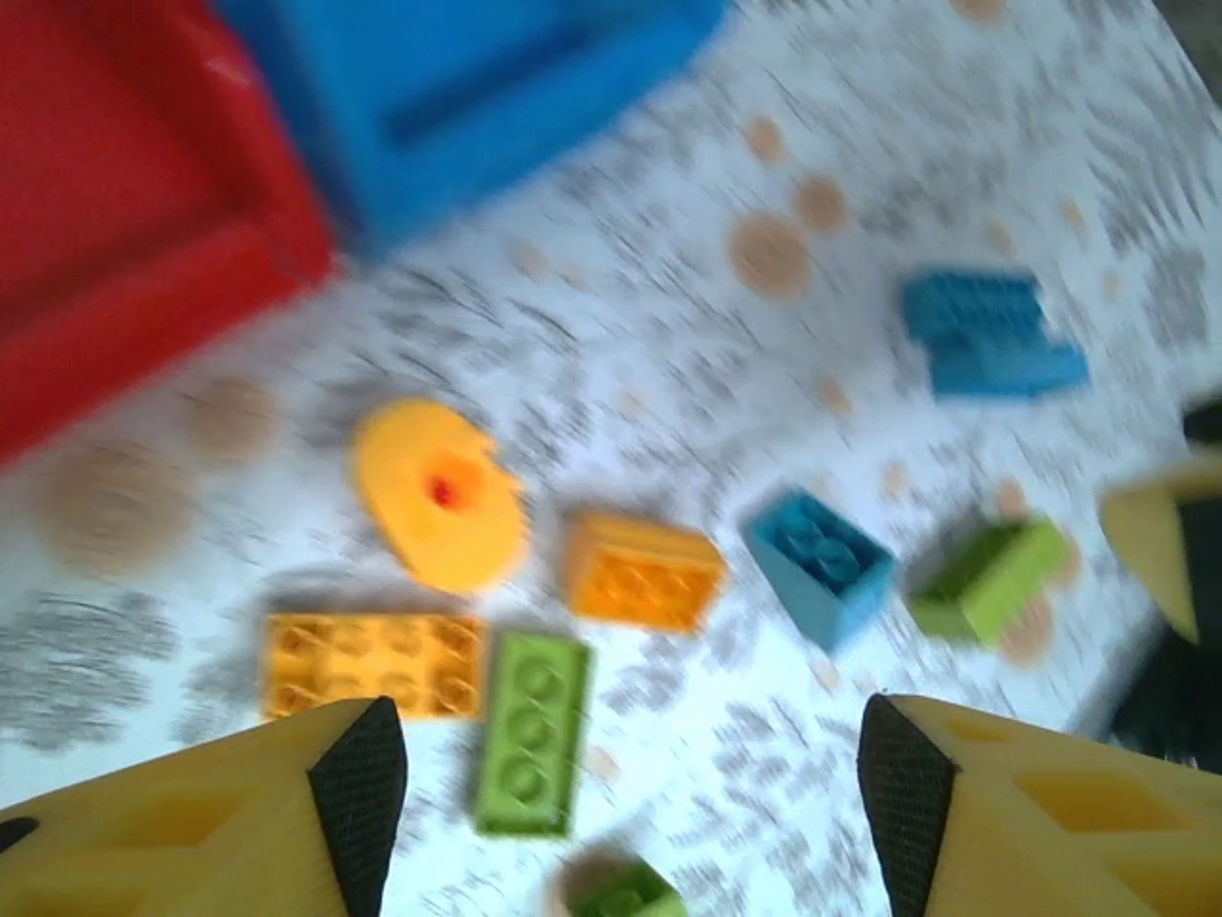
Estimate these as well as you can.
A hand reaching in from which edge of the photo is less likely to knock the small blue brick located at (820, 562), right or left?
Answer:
left
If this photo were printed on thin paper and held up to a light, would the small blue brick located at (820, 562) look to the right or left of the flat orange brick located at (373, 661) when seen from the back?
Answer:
left
